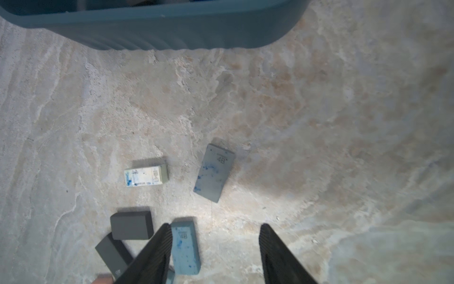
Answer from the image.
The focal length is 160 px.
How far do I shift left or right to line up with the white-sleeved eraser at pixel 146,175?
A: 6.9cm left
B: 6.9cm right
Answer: A
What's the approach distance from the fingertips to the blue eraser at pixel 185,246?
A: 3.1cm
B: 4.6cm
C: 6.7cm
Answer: A
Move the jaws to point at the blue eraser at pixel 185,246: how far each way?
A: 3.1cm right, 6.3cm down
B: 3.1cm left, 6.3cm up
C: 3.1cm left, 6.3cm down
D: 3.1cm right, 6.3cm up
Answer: C
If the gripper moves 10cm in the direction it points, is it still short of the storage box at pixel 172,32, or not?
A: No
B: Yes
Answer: A
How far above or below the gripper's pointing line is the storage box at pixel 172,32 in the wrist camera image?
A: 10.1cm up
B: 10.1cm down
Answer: A
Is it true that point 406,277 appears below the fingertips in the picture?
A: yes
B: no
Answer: A
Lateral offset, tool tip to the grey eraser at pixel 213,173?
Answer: 0.4cm left
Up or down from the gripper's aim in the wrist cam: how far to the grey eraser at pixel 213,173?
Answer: 0.2cm up
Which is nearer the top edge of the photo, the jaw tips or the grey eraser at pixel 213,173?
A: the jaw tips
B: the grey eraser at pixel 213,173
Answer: B
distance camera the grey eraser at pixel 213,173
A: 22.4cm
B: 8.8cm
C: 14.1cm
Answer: C
